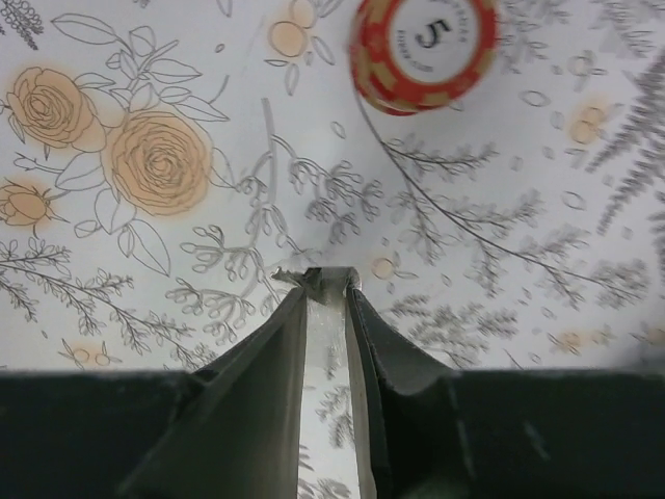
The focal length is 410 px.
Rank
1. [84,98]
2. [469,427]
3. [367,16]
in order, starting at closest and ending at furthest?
[469,427] → [367,16] → [84,98]

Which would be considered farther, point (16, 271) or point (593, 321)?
point (593, 321)

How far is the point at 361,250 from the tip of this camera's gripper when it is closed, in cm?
2.9

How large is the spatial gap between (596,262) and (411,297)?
3.21 inches

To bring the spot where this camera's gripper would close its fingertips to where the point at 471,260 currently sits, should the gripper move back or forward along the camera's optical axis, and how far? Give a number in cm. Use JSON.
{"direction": "forward", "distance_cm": 2.1}

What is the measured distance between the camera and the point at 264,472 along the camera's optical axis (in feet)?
0.221

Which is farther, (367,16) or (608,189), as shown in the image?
(608,189)

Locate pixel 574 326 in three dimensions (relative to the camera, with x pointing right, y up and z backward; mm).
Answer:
(111, -35, -184)

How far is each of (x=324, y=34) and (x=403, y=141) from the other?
0.047 m

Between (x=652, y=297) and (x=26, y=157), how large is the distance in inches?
10.42

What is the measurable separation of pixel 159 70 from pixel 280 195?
0.061 meters

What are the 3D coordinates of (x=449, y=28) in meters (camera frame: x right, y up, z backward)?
(0.035, 0.066, -0.121)

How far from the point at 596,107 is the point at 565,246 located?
0.056 m

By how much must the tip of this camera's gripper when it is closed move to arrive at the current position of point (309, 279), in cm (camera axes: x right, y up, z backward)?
(-0.6, 0.6, -1.3)

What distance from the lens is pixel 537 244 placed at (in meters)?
0.170

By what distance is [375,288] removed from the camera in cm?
17.3

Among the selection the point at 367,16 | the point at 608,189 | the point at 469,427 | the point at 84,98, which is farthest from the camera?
the point at 608,189

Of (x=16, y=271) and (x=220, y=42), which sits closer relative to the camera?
(x=220, y=42)

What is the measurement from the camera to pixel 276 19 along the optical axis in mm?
138

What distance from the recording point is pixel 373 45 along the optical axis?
0.122 m

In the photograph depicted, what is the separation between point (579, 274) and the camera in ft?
0.576

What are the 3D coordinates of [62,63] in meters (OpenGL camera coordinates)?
(-0.093, 0.065, -0.140)

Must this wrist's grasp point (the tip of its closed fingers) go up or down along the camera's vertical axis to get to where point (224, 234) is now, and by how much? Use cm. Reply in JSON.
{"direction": "up", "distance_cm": 2.4}

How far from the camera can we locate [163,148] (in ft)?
0.493

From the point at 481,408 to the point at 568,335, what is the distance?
0.183m

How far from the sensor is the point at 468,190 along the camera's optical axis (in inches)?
6.34

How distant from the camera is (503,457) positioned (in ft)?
0.098
